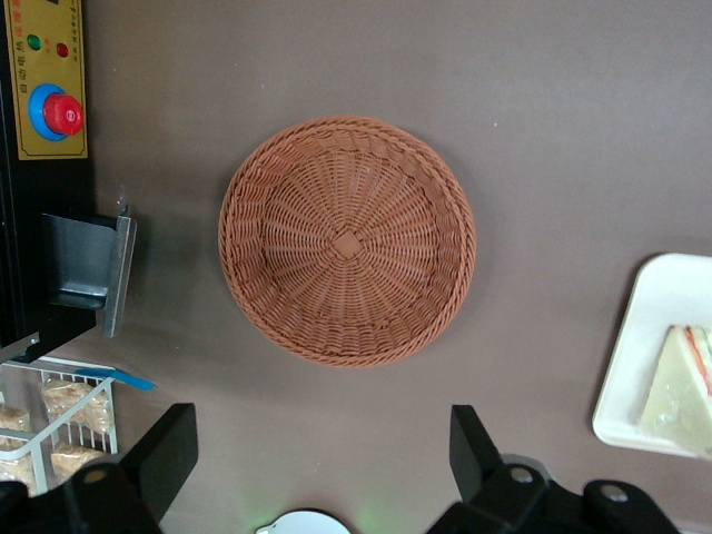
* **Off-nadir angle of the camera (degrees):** 19
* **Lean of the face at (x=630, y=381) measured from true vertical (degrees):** 89
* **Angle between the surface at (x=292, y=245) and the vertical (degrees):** 88
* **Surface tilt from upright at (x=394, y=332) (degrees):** 30
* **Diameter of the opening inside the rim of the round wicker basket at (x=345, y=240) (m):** 0.274
